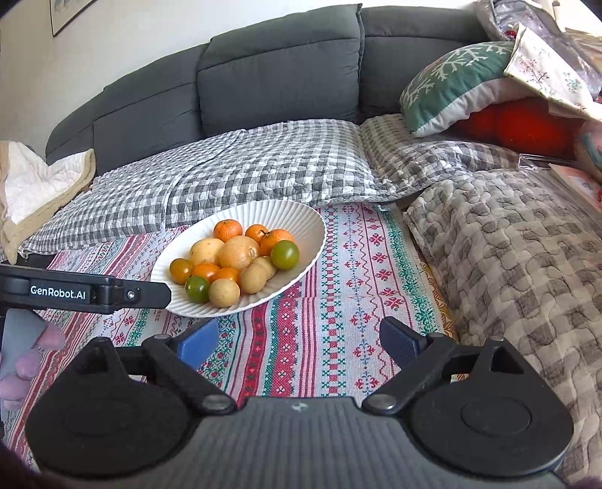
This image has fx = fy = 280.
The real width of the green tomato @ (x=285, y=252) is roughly 2.8 centimeters.
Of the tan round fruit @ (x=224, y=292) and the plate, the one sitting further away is the plate.
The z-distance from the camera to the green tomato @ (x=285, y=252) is 27.2 centimeters.
